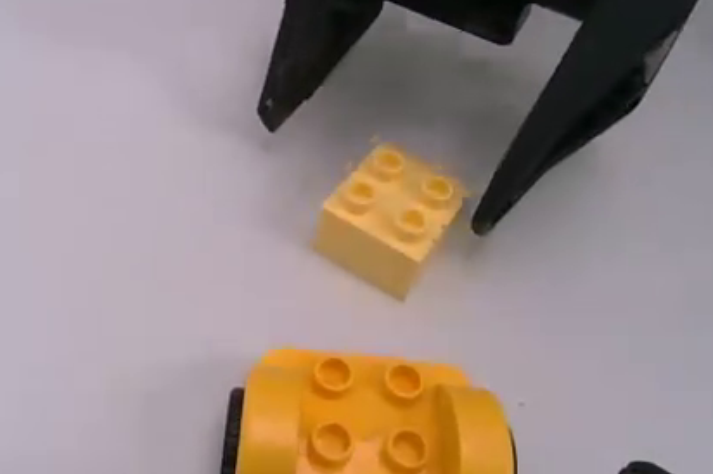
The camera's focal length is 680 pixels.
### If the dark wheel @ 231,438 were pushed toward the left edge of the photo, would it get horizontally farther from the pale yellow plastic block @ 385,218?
yes

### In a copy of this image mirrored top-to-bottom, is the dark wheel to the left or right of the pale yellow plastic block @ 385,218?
left

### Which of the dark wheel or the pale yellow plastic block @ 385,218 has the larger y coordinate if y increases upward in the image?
the pale yellow plastic block

